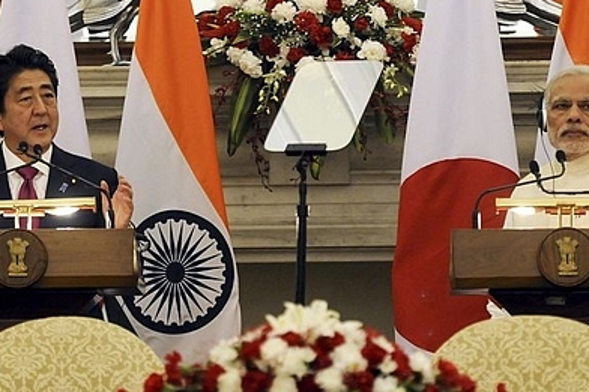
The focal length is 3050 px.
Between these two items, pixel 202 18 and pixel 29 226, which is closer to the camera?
pixel 29 226

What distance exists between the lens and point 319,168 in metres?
10.2

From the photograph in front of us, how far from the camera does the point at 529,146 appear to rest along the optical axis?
10.4m

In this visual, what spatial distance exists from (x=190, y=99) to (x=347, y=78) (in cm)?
119

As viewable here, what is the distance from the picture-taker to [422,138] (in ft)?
31.3

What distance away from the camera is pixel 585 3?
9926 mm

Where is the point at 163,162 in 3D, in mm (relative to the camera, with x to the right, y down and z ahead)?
(-411, -103, 9539)

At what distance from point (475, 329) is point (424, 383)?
1.41 metres

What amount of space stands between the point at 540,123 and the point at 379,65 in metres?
0.62

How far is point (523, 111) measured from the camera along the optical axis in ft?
34.2

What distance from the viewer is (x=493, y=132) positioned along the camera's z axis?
31.3ft

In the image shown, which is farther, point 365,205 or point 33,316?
point 365,205

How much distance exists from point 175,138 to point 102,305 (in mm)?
1015

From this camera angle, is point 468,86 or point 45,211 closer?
point 45,211

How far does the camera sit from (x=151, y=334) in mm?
9314

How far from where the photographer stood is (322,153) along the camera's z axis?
7.78m

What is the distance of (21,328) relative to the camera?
6339 mm

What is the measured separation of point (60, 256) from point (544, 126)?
1.93m

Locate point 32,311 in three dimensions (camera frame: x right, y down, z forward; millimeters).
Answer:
(-645, 285, 7506)

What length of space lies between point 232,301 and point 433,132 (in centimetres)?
84

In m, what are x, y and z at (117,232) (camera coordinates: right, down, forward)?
(-0.41, 0.08, 7.00)
